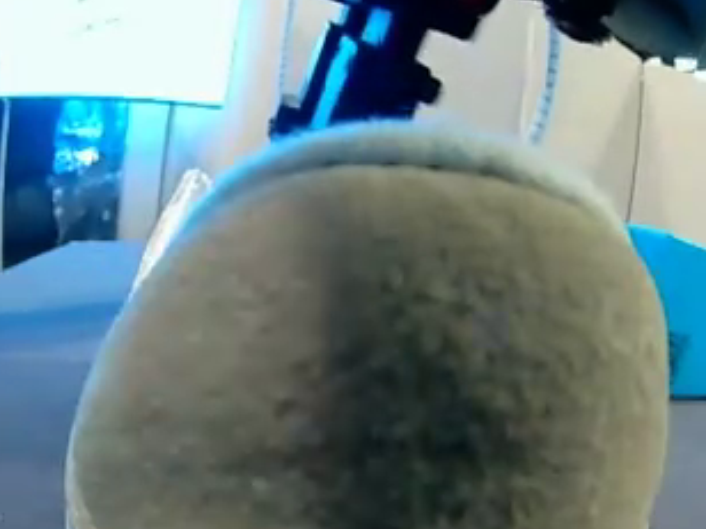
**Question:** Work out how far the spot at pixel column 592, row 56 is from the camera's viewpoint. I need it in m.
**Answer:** 1.84

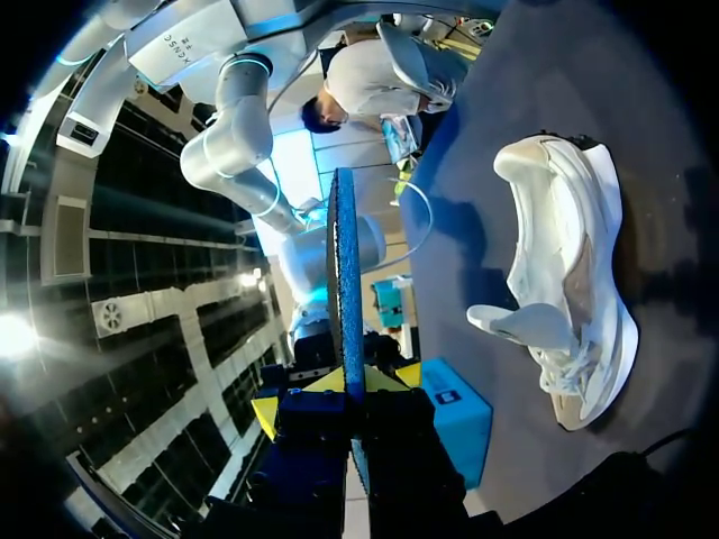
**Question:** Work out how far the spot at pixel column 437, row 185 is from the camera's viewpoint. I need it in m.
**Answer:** 0.57

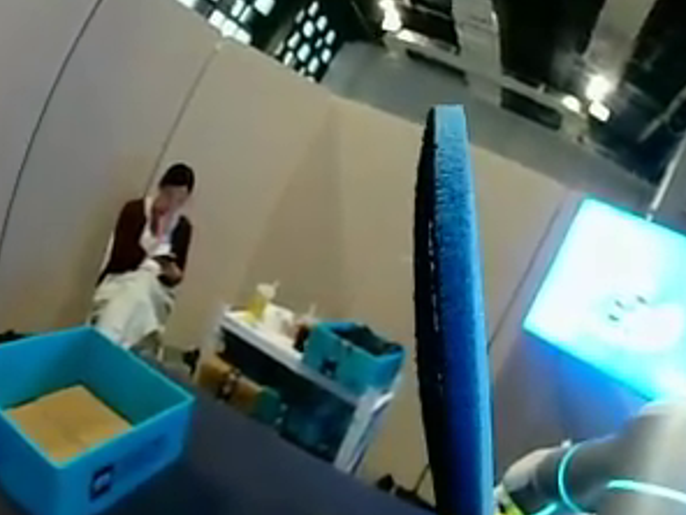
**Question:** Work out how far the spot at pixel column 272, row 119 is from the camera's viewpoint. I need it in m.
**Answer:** 2.74

